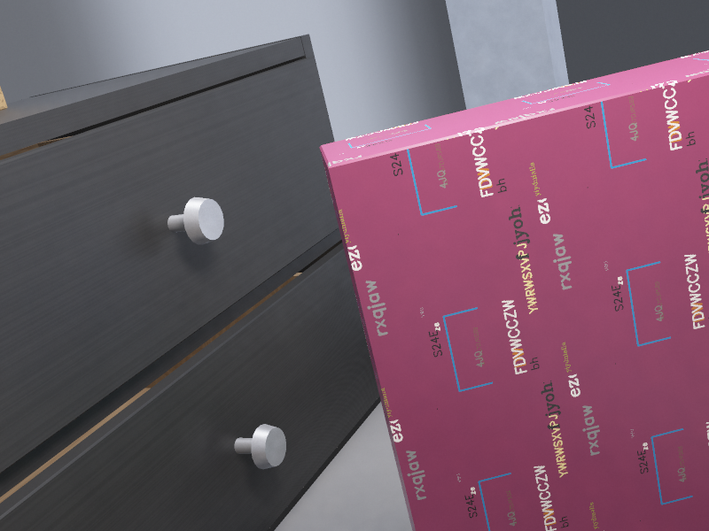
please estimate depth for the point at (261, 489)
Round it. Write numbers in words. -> fifty-nine centimetres
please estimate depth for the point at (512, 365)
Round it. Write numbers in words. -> thirty-two centimetres
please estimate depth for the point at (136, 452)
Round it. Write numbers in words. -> forty-nine centimetres
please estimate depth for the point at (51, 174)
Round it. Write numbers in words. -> forty-five centimetres
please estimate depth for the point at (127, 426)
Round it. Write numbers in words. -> forty-eight centimetres
